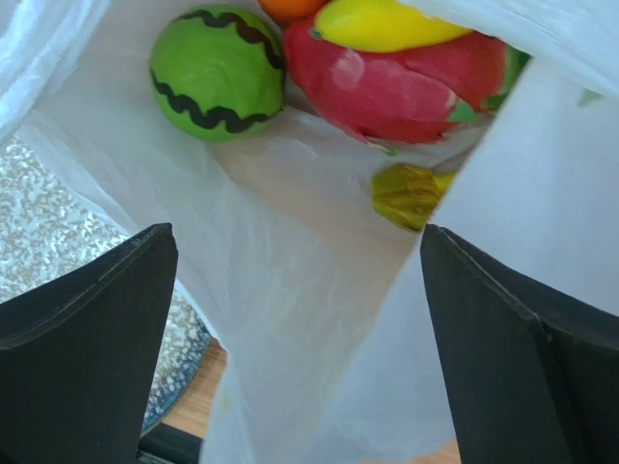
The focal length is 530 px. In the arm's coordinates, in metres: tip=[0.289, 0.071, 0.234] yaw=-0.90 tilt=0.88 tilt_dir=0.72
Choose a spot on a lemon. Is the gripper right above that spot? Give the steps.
Lemon: at (380, 22)
Spot straight below the gripper: (322, 196)
Offset right in the picture ≈ 0.031 m
Offset up in the picture ≈ 0.085 m
Picture right, in the arm's axes = (cos(yaw), sin(yaw)) = (cos(-0.90), sin(-0.90)) = (0.622, -0.783)
Picture up, in the arm's axes = (-sin(yaw), cos(yaw)) = (0.783, 0.622)
Move = offset right × picture right + offset up × picture up = 0.031 × (0.622, -0.783) + 0.085 × (0.783, 0.622) = (0.086, 0.029) m
New position = tip + move = (0.289, 0.071) + (0.086, 0.029) = (0.375, 0.100) m
Length of the move = √(0.086² + 0.029²) = 0.091 m
Lined up (within 0.02 m)? 0.091 ≥ 0.02, so no
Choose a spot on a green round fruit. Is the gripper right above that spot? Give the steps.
Green round fruit: at (216, 70)
Spot straight below the gripper: (322, 196)
Offset right in the picture ≈ -0.055 m
Offset up in the picture ≈ 0.073 m
Picture right, in the arm's axes = (cos(yaw), sin(yaw)) = (cos(-0.90), sin(-0.90)) = (0.622, -0.783)
Picture up, in the arm's axes = (-sin(yaw), cos(yaw)) = (0.783, 0.622)
Move = offset right × picture right + offset up × picture up = -0.055 × (0.622, -0.783) + 0.073 × (0.783, 0.622) = (0.023, 0.088) m
New position = tip + move = (0.289, 0.071) + (0.023, 0.088) = (0.312, 0.159) m
Length of the move = √(0.023² + 0.088²) = 0.091 m
Lined up (within 0.02 m)? 0.091 ≥ 0.02, so no
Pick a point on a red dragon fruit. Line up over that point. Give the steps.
Red dragon fruit: at (398, 82)
Spot straight below the gripper: (322, 196)
Offset right in the picture ≈ 0.042 m
Offset up in the picture ≈ 0.062 m
Picture right, in the arm's axes = (cos(yaw), sin(yaw)) = (cos(-0.90), sin(-0.90)) = (0.622, -0.783)
Picture up, in the arm's axes = (-sin(yaw), cos(yaw)) = (0.783, 0.622)
Move = offset right × picture right + offset up × picture up = 0.042 × (0.622, -0.783) + 0.062 × (0.783, 0.622) = (0.075, 0.006) m
New position = tip + move = (0.289, 0.071) + (0.075, 0.006) = (0.364, 0.077) m
Length of the move = √(0.075² + 0.006²) = 0.075 m
Lined up already (within 0.02 m)? 0.075 ≥ 0.02, so no
